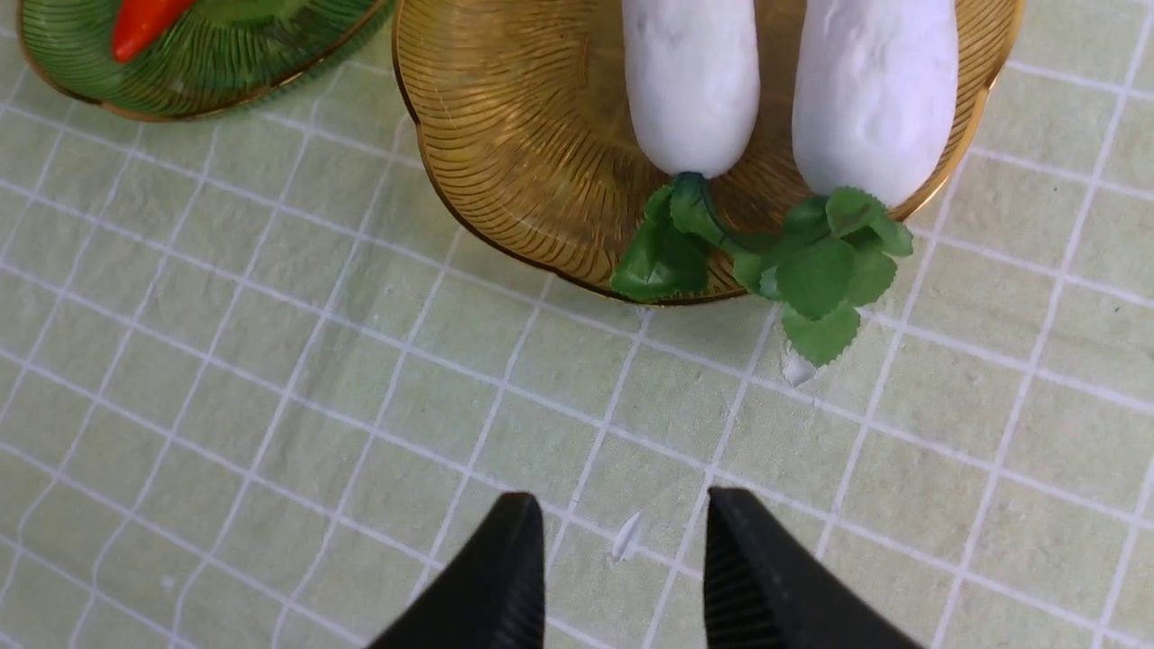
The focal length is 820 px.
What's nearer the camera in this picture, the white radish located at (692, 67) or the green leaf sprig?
green leaf sprig
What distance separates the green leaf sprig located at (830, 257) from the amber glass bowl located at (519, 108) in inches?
7.1
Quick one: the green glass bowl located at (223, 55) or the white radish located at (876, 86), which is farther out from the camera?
green glass bowl
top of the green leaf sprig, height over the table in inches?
2.9
